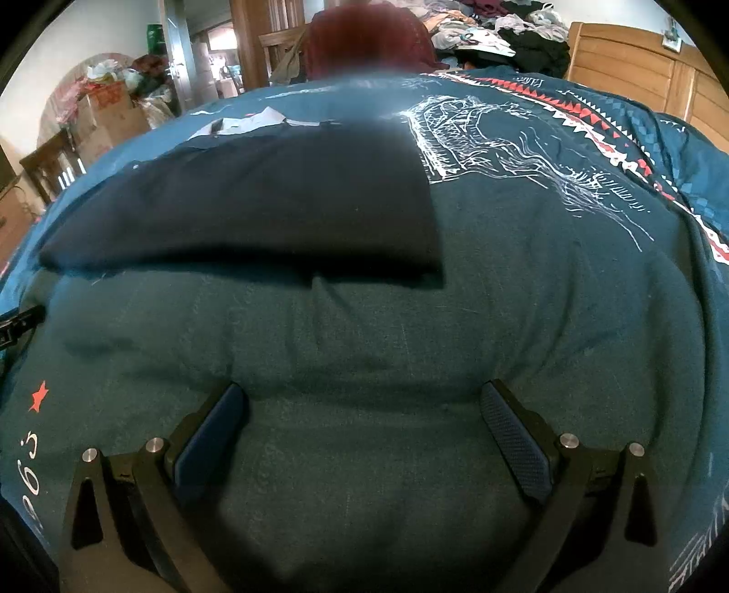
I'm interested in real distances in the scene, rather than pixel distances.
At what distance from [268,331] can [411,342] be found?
0.182ft

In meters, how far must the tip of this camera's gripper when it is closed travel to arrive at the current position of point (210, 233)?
0.113

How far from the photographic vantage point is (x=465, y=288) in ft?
0.382

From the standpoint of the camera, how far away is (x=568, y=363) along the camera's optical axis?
89mm

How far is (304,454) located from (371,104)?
0.485 metres

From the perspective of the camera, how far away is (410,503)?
6.8cm

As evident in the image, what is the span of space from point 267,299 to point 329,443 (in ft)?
0.217

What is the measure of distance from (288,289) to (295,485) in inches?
3.15

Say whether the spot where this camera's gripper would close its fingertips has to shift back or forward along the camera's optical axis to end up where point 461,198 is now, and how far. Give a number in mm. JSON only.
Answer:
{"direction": "forward", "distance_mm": 30}

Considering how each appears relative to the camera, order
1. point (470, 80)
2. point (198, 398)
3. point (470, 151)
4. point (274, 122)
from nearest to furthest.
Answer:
point (198, 398) < point (470, 151) < point (274, 122) < point (470, 80)

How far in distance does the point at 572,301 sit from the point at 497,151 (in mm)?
166

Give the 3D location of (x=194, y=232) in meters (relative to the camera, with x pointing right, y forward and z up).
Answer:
(-0.095, 0.135, 0.042)

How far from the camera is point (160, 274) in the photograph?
5.13 inches

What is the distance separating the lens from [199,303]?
11.7 cm

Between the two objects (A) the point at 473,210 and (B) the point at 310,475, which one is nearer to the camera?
(B) the point at 310,475

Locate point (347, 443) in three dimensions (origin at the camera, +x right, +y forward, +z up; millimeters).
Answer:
(-5, 81, -42)

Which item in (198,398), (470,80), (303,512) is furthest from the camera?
(470,80)

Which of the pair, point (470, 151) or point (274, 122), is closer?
point (470, 151)

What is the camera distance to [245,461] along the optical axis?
80 mm

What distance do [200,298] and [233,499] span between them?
9.0 centimetres

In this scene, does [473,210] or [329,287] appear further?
[473,210]

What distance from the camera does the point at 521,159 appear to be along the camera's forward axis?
18.7cm

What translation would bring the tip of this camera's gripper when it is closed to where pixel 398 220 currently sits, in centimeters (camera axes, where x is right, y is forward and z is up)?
(1.6, 0.5, 8.0)

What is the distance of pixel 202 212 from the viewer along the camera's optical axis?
14.6 centimetres

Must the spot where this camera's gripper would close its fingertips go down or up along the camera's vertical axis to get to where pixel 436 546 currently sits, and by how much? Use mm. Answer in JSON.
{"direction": "down", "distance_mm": 32}

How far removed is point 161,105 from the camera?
1.234 meters

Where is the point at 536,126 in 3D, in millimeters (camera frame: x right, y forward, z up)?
(213, 244, 223)
